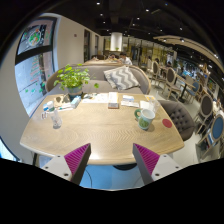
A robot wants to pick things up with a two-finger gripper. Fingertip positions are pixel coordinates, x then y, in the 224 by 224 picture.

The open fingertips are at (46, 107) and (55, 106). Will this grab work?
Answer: Yes

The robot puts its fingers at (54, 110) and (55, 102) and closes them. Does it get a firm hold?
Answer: No

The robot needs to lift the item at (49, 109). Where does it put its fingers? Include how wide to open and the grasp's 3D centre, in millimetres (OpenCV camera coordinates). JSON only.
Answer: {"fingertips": [[46, 109], [55, 105]], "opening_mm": 61, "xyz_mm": [-341, -24, 402]}

